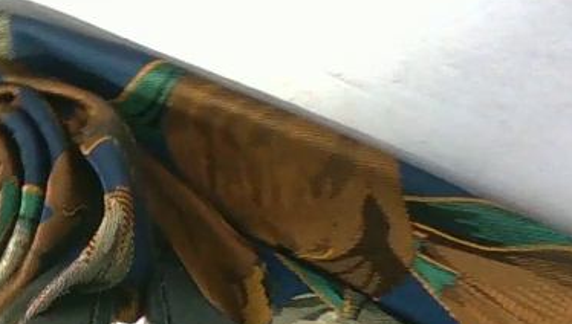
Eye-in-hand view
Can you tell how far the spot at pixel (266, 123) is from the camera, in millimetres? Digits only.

106

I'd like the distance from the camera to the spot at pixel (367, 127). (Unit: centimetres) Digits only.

10.5

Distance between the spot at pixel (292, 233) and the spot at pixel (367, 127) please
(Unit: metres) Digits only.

0.021

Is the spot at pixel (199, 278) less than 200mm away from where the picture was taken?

Yes.

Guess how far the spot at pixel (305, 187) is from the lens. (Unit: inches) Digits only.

4.2

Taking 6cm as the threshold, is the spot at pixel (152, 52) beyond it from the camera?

Yes.

